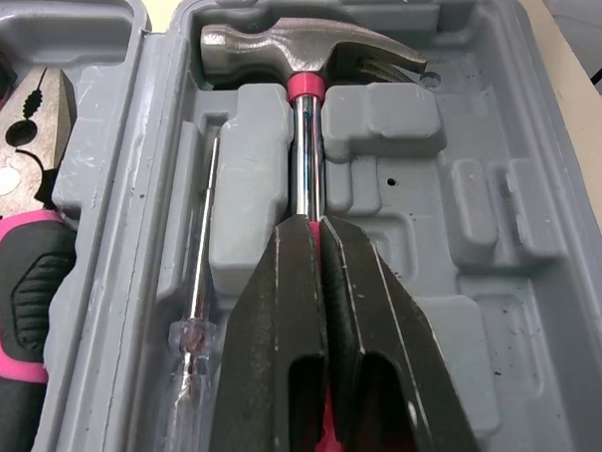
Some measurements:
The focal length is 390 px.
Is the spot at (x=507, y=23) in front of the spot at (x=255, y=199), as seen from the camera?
No.

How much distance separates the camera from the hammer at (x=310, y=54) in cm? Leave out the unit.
12.8

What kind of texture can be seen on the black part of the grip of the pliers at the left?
The black grip has a patch of raised ridges.

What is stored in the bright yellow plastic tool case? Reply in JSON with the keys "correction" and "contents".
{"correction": "The tool case is grey, not yellow.", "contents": ["hammer", "screwdriver with a clear handle", "pliers"]}

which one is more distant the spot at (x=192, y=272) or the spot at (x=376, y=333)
spot at (x=192, y=272)

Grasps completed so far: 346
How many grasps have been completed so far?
346 grasps

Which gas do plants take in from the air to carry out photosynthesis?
Plants take in carbon dioxide for photosynthesis.

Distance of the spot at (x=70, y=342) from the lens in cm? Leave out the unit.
8.9

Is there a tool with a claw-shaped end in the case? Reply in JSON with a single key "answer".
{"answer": "yes"}

